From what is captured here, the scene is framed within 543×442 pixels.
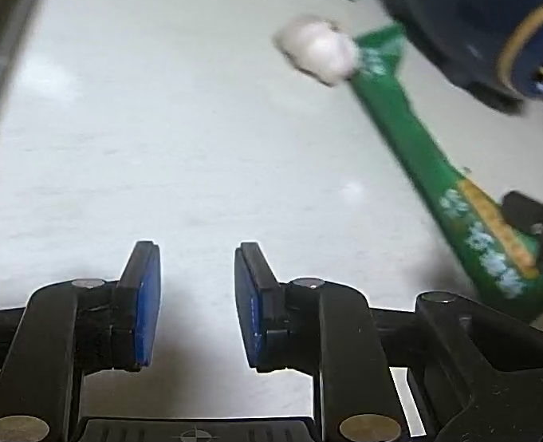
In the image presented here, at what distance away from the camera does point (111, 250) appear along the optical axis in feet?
0.79

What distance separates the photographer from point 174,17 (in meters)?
0.37

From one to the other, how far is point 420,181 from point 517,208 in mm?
103

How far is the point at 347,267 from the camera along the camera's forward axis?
1.017ft

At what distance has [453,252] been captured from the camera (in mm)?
368

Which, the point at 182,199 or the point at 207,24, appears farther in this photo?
the point at 207,24

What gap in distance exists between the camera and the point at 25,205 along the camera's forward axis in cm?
22.9

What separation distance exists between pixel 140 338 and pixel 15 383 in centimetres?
3.4

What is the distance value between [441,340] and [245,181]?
229 millimetres

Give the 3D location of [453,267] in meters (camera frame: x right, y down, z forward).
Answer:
(0.112, 0.032, 0.360)

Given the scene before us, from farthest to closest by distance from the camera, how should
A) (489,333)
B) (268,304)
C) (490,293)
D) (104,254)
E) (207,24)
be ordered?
(207,24), (490,293), (104,254), (268,304), (489,333)

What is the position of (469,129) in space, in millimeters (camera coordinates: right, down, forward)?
(171, -73, 493)

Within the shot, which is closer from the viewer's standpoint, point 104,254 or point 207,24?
point 104,254

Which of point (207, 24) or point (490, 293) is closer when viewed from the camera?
point (490, 293)

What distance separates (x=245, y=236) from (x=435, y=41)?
0.34 metres

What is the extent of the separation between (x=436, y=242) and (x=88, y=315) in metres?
0.30

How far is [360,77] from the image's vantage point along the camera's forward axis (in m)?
0.41

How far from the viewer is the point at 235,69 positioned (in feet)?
1.21

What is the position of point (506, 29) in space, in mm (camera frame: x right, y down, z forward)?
(207, -155, 469)

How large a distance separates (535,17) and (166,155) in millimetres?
346

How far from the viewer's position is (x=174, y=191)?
0.910ft

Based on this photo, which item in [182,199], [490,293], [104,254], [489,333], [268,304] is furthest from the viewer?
[490,293]

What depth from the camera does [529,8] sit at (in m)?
0.45
